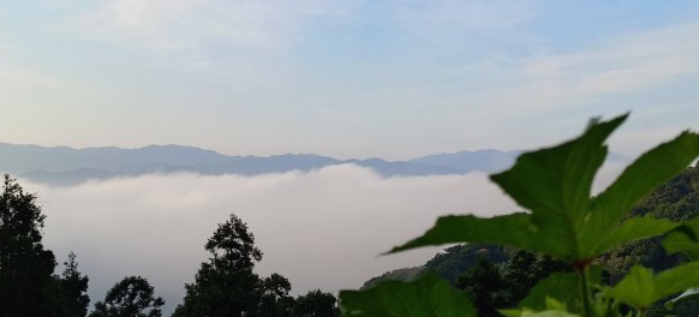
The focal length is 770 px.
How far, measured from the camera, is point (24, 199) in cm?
1520

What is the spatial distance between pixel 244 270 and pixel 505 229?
49.6 feet

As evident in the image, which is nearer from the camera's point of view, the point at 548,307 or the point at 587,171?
the point at 587,171

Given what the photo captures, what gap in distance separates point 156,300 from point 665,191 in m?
12.2

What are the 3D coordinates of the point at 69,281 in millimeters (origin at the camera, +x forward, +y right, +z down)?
(16350, -5908, 2603)

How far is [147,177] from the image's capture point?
78.3 m

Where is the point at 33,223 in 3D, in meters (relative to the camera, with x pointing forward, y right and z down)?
(15.14, -6.15, 1.28)

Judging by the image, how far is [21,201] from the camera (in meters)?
15.1

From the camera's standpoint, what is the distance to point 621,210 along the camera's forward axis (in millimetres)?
305

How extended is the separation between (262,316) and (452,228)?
14450 mm

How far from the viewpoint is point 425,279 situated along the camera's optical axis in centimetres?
34

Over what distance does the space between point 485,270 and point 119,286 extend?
324 inches

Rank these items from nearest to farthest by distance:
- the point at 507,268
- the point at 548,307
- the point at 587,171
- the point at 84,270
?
the point at 587,171
the point at 548,307
the point at 507,268
the point at 84,270

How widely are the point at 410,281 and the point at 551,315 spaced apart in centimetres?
6

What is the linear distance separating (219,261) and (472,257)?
23.3 feet

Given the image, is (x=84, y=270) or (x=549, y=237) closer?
(x=549, y=237)

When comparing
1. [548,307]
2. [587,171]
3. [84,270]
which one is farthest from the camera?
[84,270]

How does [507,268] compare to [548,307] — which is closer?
[548,307]

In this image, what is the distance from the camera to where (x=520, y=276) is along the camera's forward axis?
39.7ft

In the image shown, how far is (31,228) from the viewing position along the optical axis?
15112 millimetres

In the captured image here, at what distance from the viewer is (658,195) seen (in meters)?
19.0

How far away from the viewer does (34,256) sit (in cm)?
1423

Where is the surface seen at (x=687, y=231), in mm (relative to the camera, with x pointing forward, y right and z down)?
(400, 179, 38)
